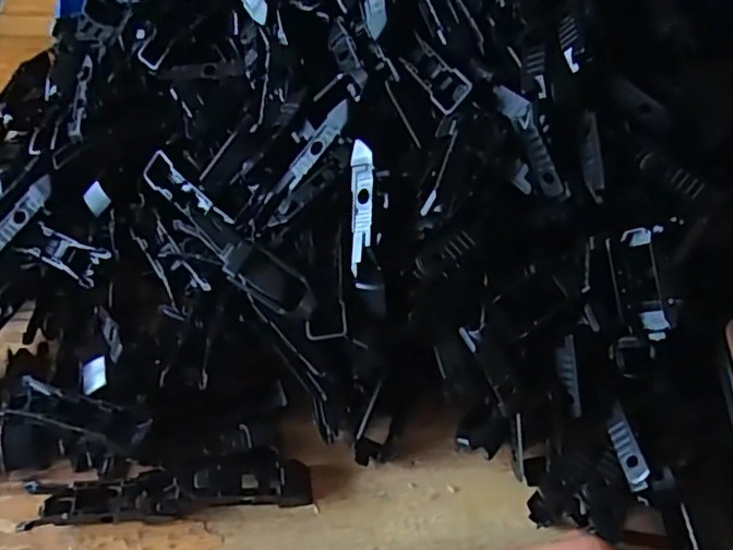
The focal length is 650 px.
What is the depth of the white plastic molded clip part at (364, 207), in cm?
30.8
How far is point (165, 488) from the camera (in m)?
0.280
